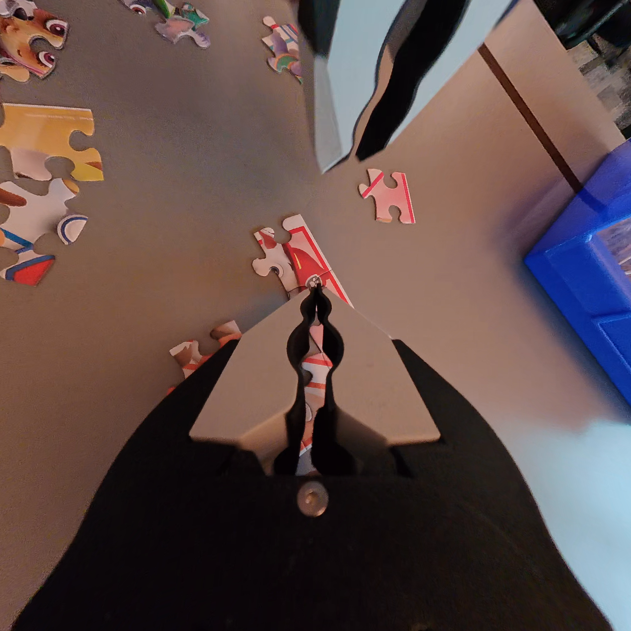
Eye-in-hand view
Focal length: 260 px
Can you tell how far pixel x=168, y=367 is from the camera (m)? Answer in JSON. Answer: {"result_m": 0.125}
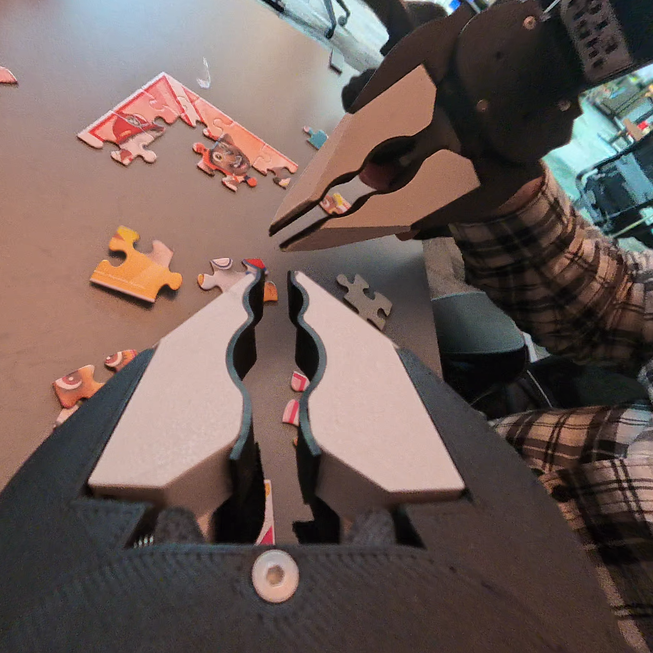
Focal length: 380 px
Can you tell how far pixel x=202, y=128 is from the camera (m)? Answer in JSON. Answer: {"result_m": 0.283}
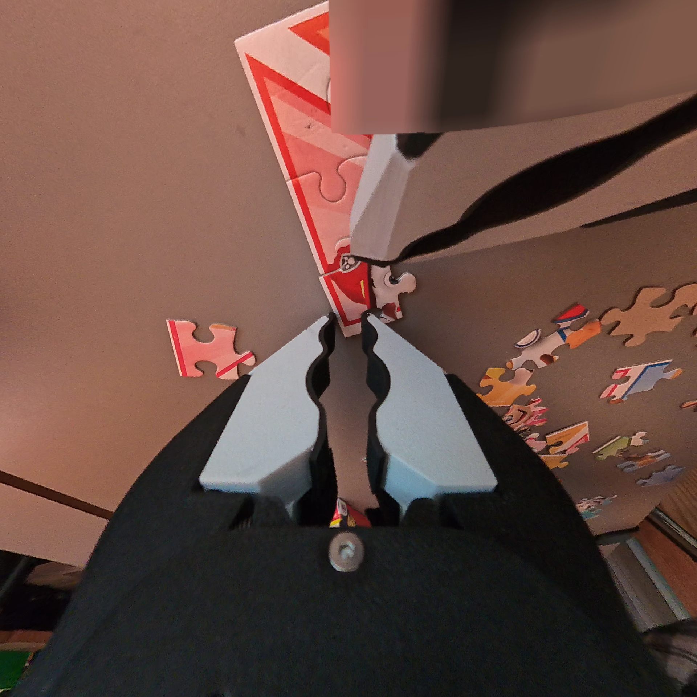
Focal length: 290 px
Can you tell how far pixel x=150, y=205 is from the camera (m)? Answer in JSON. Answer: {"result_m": 0.112}
